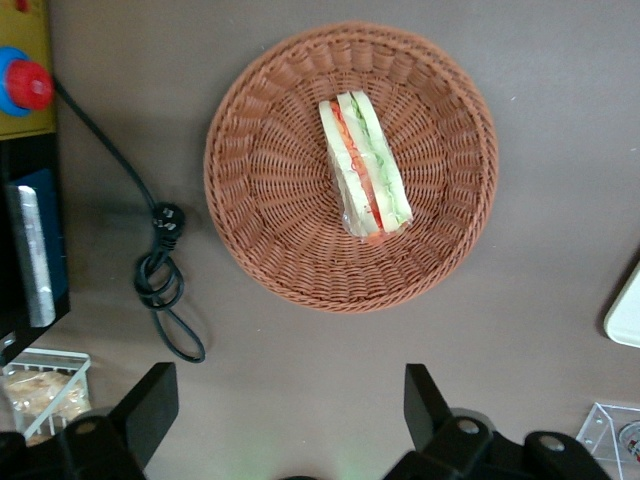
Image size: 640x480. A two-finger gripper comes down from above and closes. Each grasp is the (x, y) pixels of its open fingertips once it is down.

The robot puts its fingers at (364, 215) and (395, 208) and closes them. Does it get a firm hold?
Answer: No

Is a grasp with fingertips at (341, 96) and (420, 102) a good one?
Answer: No

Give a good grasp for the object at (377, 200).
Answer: [[334, 196], [418, 202]]

